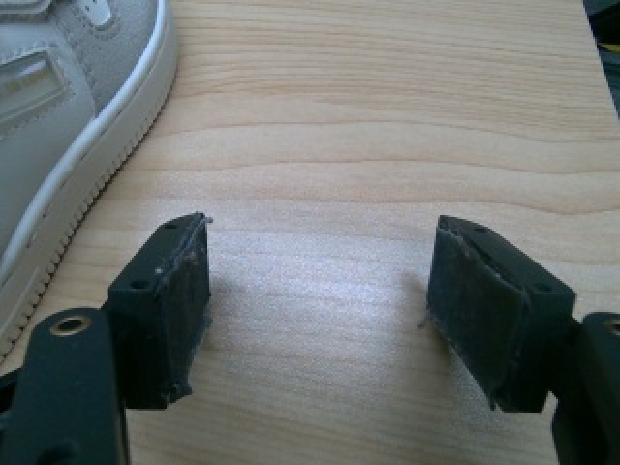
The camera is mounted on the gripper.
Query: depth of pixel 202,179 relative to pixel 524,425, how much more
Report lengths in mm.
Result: 27
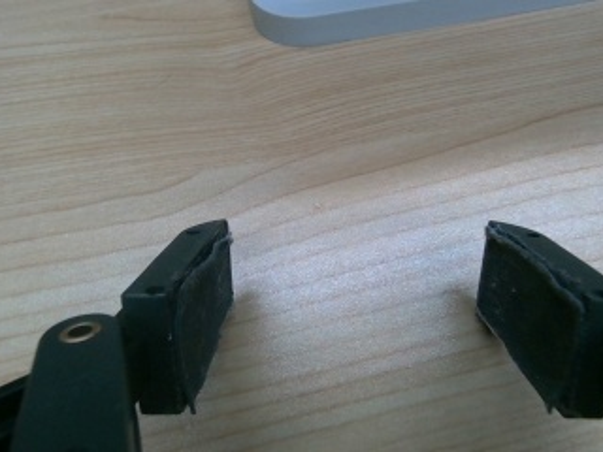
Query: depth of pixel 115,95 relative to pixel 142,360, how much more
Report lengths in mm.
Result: 87
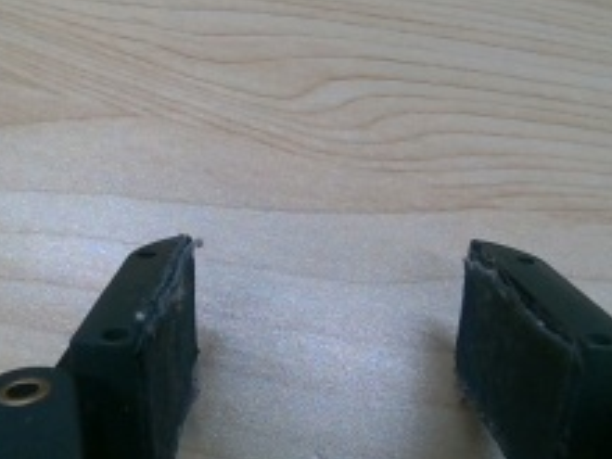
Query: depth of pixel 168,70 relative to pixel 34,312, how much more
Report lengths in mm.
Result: 36
